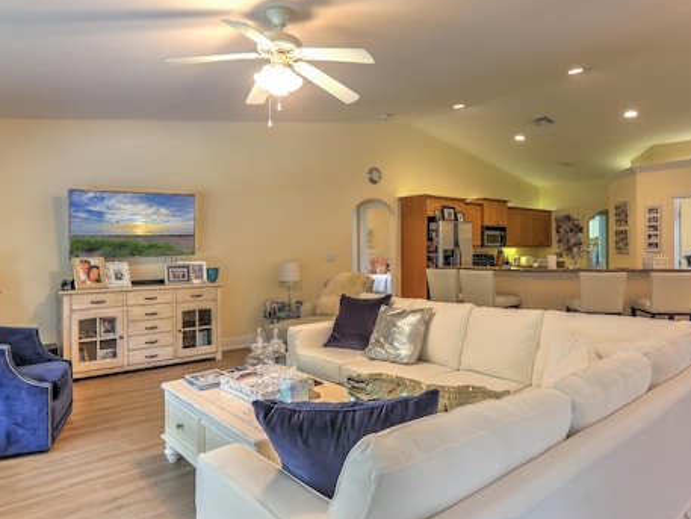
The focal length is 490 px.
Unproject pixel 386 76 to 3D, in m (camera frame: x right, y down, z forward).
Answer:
(0.39, -1.73, 4.72)

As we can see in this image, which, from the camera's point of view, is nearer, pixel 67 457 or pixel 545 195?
pixel 67 457

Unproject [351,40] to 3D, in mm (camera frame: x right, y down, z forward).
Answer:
(47, -1653, 3778)

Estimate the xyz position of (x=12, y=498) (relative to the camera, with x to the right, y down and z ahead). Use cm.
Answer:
(-171, 123, 250)

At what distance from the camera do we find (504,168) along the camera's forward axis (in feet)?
30.7

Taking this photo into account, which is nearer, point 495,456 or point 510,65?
point 495,456

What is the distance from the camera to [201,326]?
18.2 ft

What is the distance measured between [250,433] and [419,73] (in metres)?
3.72

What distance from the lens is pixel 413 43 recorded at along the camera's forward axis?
3.91 meters

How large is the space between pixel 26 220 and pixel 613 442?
546 cm

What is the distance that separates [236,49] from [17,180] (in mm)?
2836

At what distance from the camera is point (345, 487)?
42.5 inches

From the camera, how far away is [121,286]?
5.12 meters

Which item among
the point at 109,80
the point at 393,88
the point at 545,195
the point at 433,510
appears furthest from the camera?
the point at 545,195

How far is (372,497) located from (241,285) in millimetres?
5443

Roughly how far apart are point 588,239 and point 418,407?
9516mm

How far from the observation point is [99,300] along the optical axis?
4891 millimetres

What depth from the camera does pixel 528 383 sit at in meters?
2.93

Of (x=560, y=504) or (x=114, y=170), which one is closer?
(x=560, y=504)

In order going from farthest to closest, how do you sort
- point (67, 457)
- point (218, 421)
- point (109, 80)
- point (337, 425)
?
point (109, 80) > point (67, 457) > point (218, 421) > point (337, 425)

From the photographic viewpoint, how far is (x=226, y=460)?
60.7 inches

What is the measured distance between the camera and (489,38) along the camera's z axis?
3895mm

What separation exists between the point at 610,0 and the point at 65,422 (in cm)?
480
